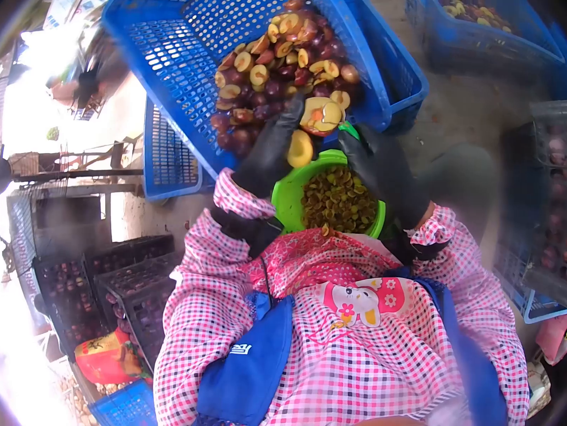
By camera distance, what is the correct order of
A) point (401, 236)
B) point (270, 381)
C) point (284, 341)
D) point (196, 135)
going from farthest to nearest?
point (196, 135)
point (401, 236)
point (284, 341)
point (270, 381)

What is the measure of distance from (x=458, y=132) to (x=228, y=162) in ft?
2.264

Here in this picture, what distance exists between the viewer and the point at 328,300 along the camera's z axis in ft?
0.956

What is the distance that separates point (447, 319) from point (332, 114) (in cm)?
28.1

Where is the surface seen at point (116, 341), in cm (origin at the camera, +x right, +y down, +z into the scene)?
(-64.2, 48.5, 53.3)

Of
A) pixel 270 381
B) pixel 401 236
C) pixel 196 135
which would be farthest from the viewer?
pixel 196 135

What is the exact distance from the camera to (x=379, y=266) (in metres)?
0.334

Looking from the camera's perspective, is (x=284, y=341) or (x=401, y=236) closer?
(x=284, y=341)

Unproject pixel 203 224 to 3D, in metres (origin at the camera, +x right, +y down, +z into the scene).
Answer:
(-0.119, 0.017, 0.310)

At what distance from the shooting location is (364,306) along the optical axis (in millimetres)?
262

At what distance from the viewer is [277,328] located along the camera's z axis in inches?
8.96

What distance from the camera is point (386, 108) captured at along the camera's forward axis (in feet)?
0.932

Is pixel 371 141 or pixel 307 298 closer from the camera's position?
pixel 371 141

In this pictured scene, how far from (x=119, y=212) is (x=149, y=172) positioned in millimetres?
1159

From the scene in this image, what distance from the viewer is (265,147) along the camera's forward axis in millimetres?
276

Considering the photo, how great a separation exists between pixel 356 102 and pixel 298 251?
0.355 metres

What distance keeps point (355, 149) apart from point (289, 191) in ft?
1.130

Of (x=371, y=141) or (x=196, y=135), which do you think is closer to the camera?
(x=371, y=141)

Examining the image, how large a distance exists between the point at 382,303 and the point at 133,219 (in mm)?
1615

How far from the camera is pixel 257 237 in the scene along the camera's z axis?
13.45 inches

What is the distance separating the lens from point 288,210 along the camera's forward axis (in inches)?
23.68

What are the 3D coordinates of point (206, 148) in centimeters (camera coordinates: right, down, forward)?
(-17.7, -14.8, 46.1)

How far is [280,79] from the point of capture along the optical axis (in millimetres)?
467
